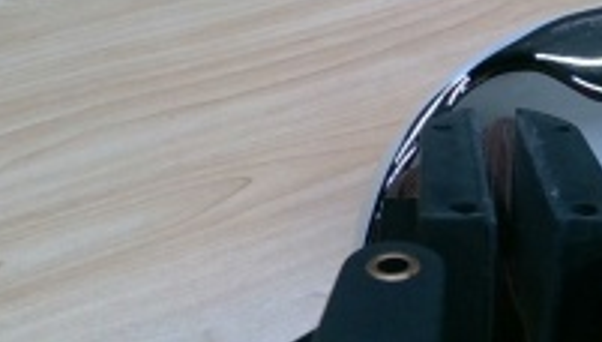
i need the depth for the surface at 1,283
Roughly 27.5 cm
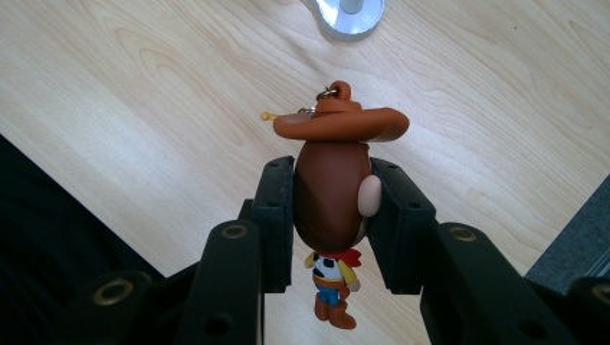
i need the depth for the surface at 167,140
Roughly 28.2 cm
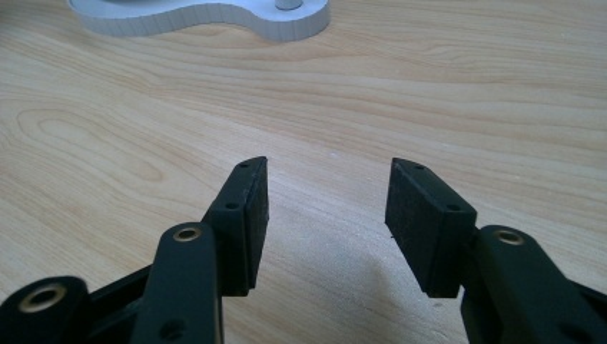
i need the depth for the surface at 524,324
Roughly 4.8 cm
